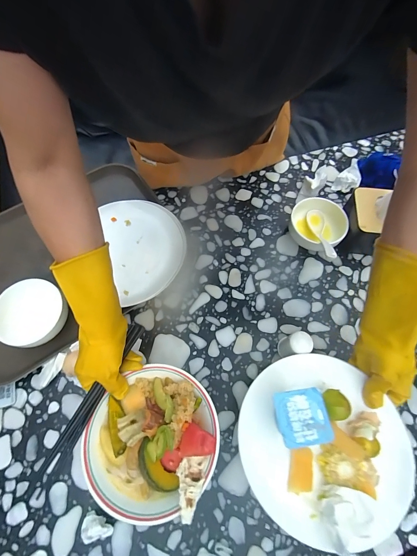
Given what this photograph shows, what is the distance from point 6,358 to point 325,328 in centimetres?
58.2

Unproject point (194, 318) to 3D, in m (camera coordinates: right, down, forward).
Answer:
(-0.027, 0.077, 0.520)

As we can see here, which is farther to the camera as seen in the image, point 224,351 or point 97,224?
point 224,351

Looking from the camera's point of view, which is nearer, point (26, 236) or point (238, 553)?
point (238, 553)

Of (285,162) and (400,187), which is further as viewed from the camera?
(285,162)

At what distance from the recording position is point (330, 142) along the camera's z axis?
1.026m

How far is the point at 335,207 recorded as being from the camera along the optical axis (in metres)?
0.578

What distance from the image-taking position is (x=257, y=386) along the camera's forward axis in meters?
0.412

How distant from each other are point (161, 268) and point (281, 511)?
40.1cm

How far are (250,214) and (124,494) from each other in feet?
1.792

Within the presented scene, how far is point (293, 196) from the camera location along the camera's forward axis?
2.099ft

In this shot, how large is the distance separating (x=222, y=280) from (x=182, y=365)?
183 mm

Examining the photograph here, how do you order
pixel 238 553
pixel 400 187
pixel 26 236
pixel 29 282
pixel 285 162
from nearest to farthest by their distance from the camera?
pixel 400 187, pixel 238 553, pixel 29 282, pixel 26 236, pixel 285 162

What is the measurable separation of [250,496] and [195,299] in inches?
12.93

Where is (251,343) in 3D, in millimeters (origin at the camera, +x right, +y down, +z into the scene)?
(81, 122, 502)

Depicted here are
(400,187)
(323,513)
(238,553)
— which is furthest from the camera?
(238,553)

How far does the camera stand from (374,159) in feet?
2.024

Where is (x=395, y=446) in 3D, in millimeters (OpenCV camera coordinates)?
(251, 226, 363)

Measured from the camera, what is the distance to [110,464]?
0.383 metres

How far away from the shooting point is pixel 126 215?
556 millimetres

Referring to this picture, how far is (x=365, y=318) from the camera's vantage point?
37.0 centimetres

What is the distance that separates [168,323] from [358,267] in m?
0.407

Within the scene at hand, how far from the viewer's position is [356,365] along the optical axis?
41.6 cm
